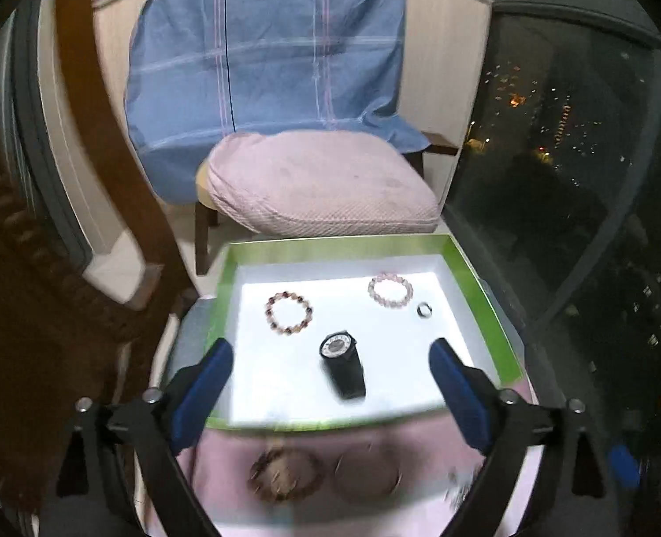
| the spot at (172,170) z-depth | 67.4 cm |
| extra depth of the spot at (509,245) over the spot at (291,316) | 52.2 cm |
| closer to camera (the spot at (296,473) vs the spot at (382,74)) | the spot at (296,473) |
| the spot at (172,170) / the spot at (355,399) distance | 78.1 cm |
| the spot at (382,74) to the spot at (291,316) dist | 84.8 cm |
| the spot at (457,223) depth (from camera) | 115.4 cm |
